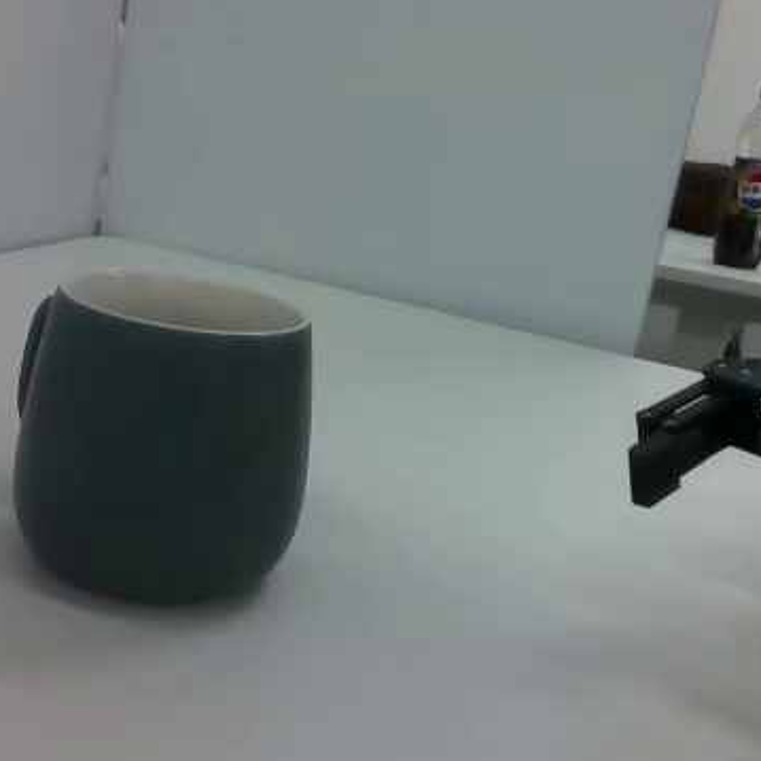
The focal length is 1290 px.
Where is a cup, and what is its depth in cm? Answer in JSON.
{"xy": [162, 439], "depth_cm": 37.7}
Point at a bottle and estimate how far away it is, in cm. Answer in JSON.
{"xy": [757, 181], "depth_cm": 167.1}
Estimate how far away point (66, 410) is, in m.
0.38
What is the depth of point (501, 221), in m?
0.86
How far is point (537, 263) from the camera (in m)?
0.86
